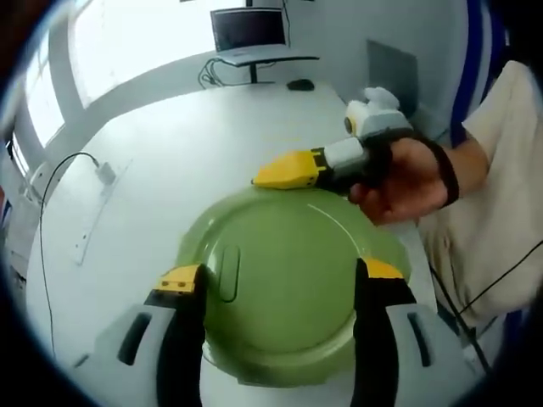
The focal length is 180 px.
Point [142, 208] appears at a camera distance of 24.1 centimetres.
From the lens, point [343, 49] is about 79.2 centimetres away.
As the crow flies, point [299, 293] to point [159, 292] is 8.9 centimetres.
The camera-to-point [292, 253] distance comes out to 12.7 centimetres.
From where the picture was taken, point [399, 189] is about 15.0 centimetres away.
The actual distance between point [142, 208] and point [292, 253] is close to 26.5 centimetres.
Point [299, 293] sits 10.9 centimetres from the camera.
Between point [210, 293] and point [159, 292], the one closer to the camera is point [159, 292].
